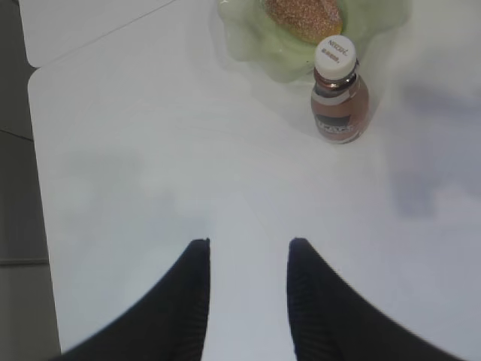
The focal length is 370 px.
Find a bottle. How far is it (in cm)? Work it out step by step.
Pixel: (340, 99)
Edge pixels: (313, 89), (367, 89)
Span in the image = 367 − 313 = 54 px
Physical span ≈ 5.3 cm
Depth = focal length × physical span ÷ span in the image = 370 × 5.3 ÷ 54 = 36.3 cm
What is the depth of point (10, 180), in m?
0.969
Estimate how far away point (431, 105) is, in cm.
41.7
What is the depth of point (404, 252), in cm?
39.2
